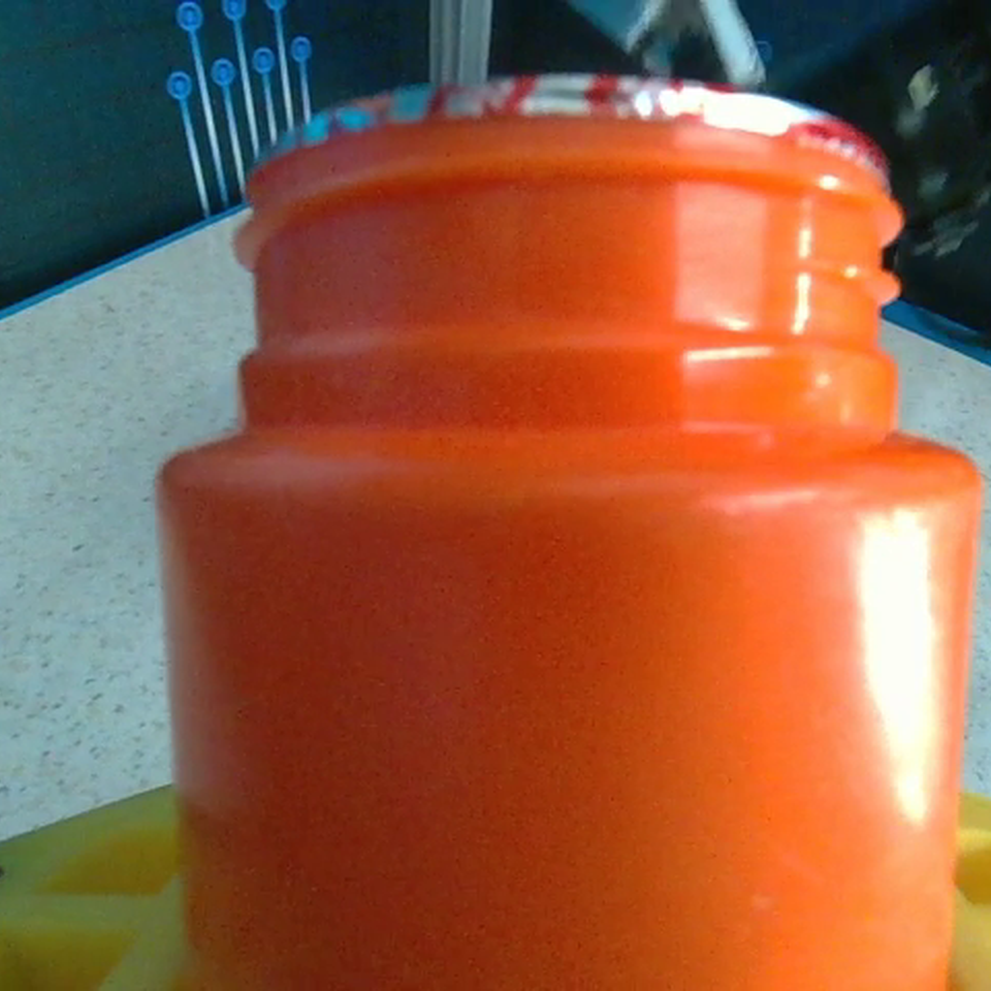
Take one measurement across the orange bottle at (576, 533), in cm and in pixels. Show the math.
Physical size ~ 5.2 cm
Edge pixels: (164, 533), (973, 533)
Size in the image = 973 - 164 = 809 px
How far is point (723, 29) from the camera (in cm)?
22.1
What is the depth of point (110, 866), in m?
0.065
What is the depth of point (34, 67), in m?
0.462
